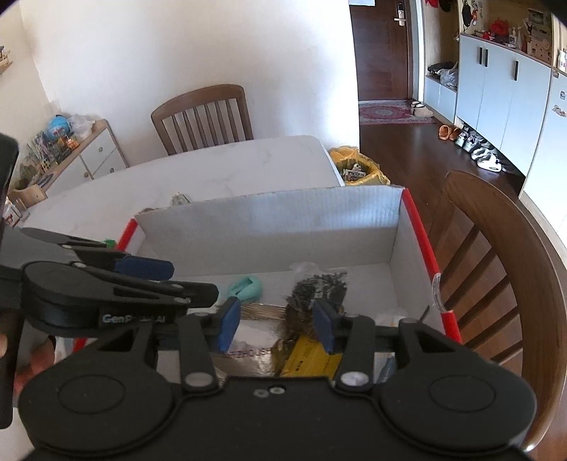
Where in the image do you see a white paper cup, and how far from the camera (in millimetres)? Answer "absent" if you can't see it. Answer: absent
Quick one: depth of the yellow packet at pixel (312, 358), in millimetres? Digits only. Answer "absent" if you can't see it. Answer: 195
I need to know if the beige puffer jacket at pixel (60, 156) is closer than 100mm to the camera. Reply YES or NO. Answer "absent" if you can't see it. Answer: absent
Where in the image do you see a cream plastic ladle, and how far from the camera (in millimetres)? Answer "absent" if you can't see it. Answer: absent
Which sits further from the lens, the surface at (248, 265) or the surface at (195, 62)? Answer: surface at (195, 62)
